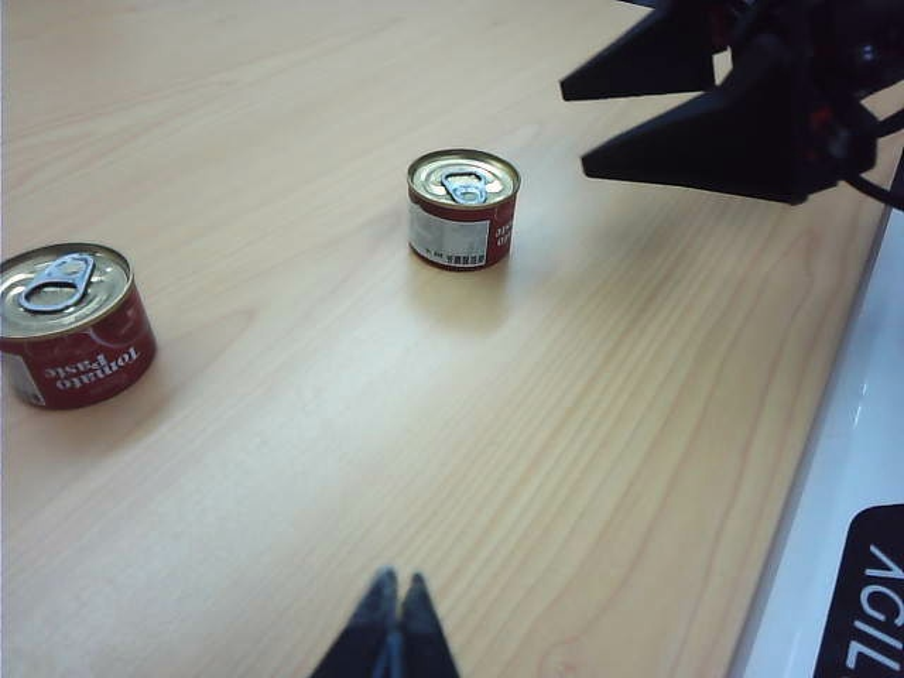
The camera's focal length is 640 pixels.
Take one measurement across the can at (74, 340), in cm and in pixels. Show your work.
Real span ≈ 6.5 cm
Edge pixels: (44, 248), (94, 401)
Apparent span = √((94 − 44)² + (401 − 248)²) = 161 px
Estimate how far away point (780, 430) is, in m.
0.25
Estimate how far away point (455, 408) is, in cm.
24.8
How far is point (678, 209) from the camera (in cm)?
36.5
